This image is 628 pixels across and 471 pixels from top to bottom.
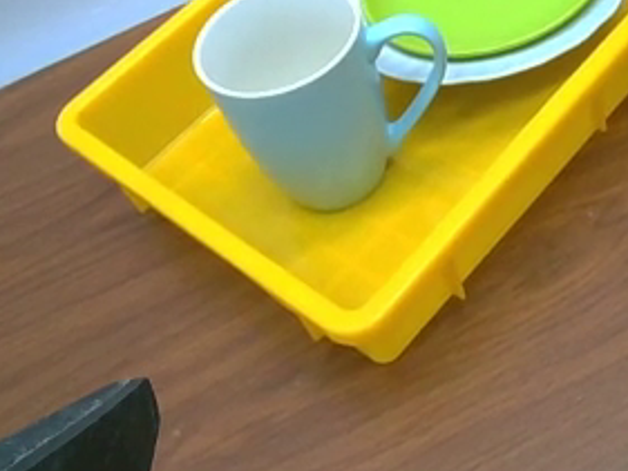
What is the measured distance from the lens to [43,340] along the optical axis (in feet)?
1.644

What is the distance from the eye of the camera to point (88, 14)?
666 mm

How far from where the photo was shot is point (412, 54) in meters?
0.487

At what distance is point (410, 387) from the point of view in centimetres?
41.2

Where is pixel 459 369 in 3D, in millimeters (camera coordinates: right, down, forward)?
(70, 64, 410)

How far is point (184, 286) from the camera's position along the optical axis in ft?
1.615

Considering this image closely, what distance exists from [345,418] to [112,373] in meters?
0.133

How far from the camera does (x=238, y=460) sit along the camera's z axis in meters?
0.420

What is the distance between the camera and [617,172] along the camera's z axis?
0.445 metres

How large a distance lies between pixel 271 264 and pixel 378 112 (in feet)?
0.341

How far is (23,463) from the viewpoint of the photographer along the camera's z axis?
0.360ft

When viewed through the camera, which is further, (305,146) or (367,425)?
(305,146)

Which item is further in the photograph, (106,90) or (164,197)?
(106,90)

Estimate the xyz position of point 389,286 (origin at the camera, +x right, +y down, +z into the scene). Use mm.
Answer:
(34, 22, 379)

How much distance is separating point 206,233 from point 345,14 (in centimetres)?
12.4

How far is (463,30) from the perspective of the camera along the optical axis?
487 millimetres

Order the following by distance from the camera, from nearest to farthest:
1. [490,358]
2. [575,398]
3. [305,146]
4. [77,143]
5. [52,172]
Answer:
[575,398], [490,358], [305,146], [77,143], [52,172]

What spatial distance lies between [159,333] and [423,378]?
0.489 ft

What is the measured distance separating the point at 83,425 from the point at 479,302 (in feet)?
1.055

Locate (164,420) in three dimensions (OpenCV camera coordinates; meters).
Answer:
(-0.073, 0.092, 0.446)

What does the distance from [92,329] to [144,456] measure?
35.8 cm

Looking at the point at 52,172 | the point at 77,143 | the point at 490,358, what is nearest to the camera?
the point at 490,358

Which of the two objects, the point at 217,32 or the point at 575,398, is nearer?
the point at 575,398
